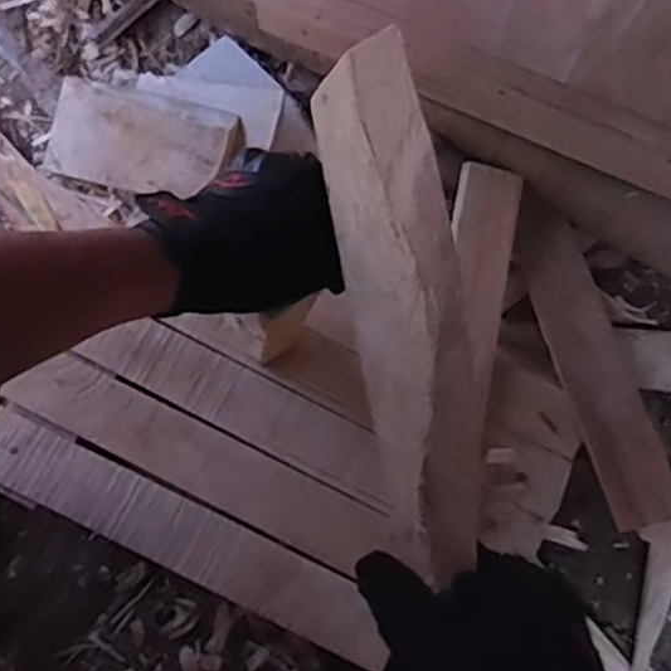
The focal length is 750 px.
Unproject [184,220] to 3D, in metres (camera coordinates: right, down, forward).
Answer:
(-0.079, -0.060, 0.396)

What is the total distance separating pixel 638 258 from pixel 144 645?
54.3cm

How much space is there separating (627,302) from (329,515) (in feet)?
1.073

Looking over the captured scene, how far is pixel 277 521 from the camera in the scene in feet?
1.928

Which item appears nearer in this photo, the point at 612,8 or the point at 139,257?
the point at 139,257

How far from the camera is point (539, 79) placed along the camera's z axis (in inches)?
22.51

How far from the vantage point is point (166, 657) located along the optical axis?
2.081 feet

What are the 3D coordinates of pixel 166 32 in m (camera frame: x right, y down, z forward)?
(-0.171, -0.308, 0.761)

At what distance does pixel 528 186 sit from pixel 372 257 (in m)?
0.352

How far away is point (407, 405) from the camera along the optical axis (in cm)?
36.0

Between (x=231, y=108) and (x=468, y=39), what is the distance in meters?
0.232

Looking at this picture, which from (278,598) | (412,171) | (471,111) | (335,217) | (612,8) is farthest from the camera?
(471,111)

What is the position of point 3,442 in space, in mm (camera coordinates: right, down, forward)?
(-260, 84, 598)

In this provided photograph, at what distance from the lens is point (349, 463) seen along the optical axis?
596 millimetres

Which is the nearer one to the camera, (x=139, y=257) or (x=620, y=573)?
(x=139, y=257)

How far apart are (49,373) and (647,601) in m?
0.523

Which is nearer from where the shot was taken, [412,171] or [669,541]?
[412,171]

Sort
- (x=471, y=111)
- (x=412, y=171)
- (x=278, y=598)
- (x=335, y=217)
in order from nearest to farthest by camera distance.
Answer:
(x=412, y=171) → (x=335, y=217) → (x=278, y=598) → (x=471, y=111)

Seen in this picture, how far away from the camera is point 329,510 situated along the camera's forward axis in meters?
0.587

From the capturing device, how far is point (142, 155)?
27.33 inches

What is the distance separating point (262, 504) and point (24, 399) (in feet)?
0.685

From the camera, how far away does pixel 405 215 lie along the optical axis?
1.131 ft

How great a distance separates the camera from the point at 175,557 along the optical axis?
580mm
